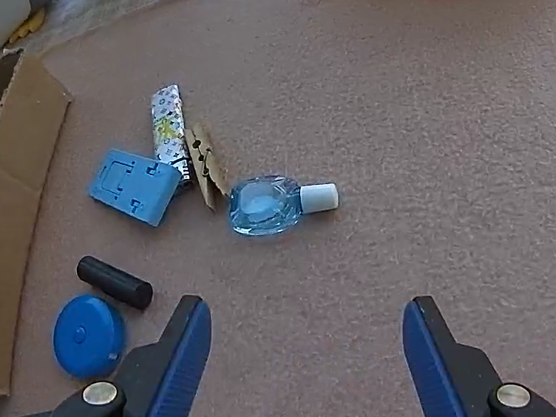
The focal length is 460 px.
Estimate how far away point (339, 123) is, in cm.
25.7
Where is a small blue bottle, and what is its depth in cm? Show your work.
Position in the image: (268, 203)
Opposite edges: (229, 205), (337, 205)
Size in the image = 337 − 229 = 108 px
Physical size ≈ 5.6 cm
Distance = focal length × physical size ÷ size in the image = 460 × 5.6 ÷ 108 = 23.9 cm
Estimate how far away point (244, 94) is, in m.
0.290
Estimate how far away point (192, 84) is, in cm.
30.9
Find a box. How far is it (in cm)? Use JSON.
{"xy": [13, 93], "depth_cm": 27.9}
